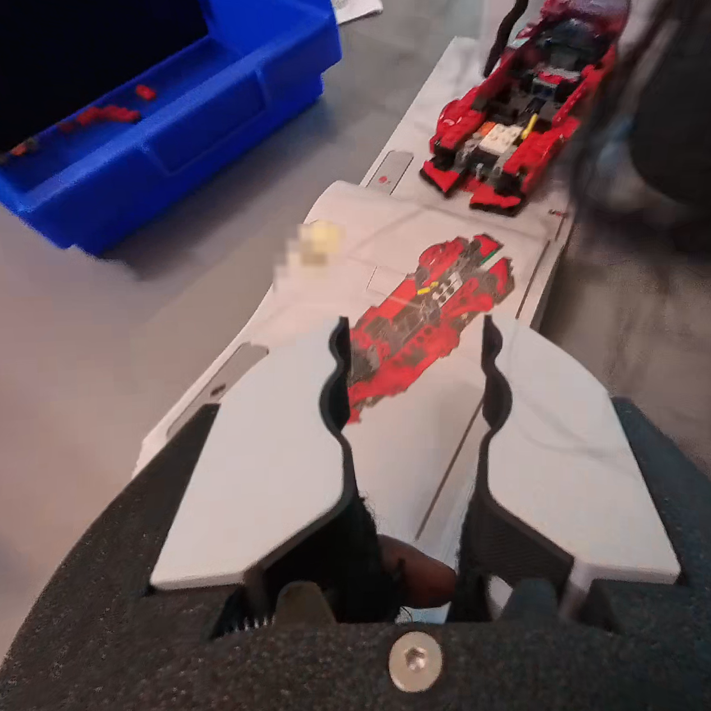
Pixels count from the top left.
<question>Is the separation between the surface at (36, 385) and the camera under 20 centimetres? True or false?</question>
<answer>false</answer>
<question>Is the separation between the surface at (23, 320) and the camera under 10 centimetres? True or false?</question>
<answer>false</answer>
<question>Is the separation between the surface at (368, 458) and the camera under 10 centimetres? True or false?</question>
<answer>false</answer>
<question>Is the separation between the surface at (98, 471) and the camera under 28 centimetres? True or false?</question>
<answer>true</answer>
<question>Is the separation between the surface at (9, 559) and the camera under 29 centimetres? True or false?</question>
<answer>true</answer>
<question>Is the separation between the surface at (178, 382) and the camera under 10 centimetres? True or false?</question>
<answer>false</answer>
